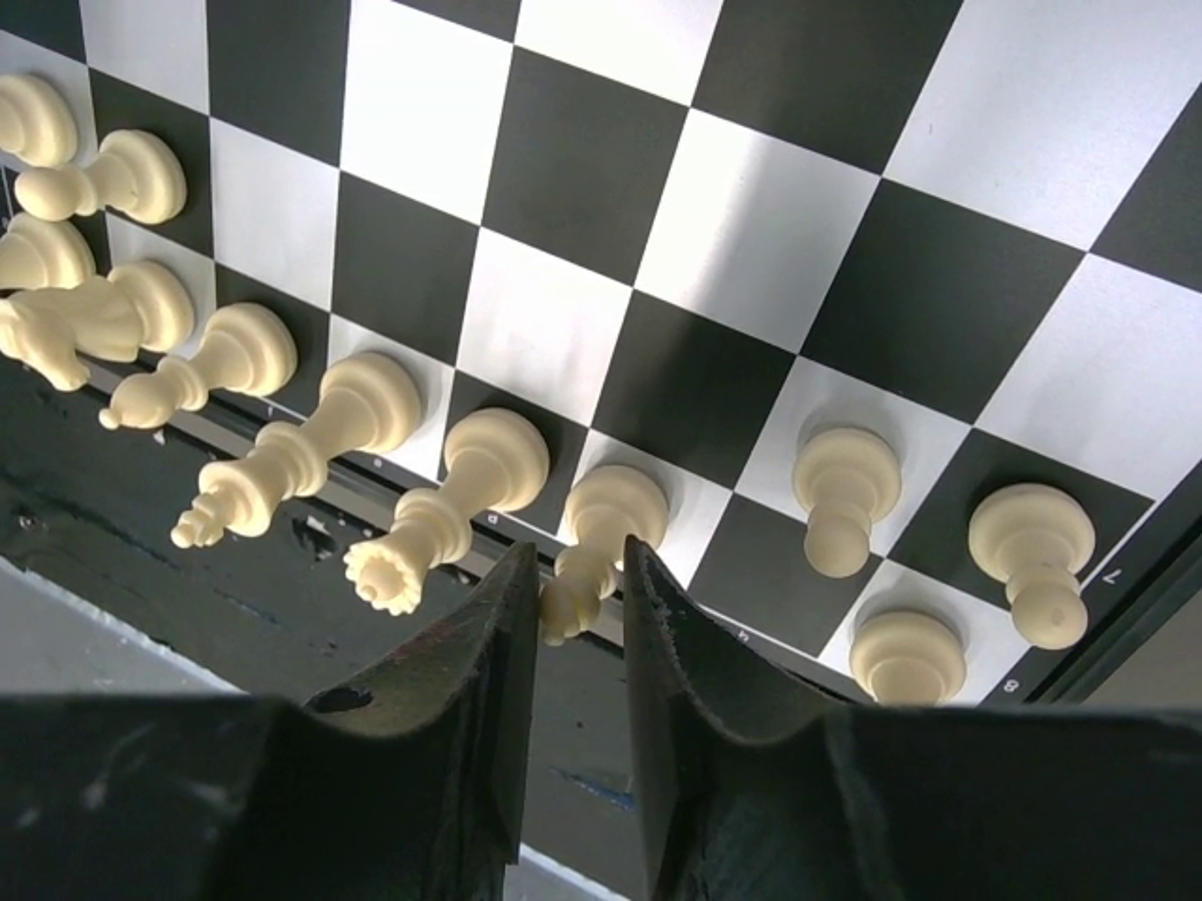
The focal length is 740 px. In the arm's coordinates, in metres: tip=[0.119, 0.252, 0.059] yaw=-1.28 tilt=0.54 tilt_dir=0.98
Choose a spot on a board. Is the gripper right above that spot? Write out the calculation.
Board: pixel (695, 233)
Spot straight below the gripper: (582, 555)
Error right in the picture ≈ 0.013 m
Error up in the picture ≈ 0.060 m
Picture right, in the arm's axes = (cos(yaw), sin(yaw)) = (cos(-1.28), sin(-1.28)) = (0.287, -0.958)
Picture up, in the arm's axes = (-sin(yaw), cos(yaw)) = (0.958, 0.287)
Move = error right × picture right + error up × picture up = 0.013 × (0.287, -0.958) + 0.060 × (0.958, 0.287) = (0.061, 0.005) m
Target = tip + move = (0.119, 0.252) + (0.061, 0.005) = (0.180, 0.257) m
Distance to move = √(0.061² + 0.005²) = 0.061 m
Lined up (within 0.02 m)? 0.061 ≥ 0.02, so no
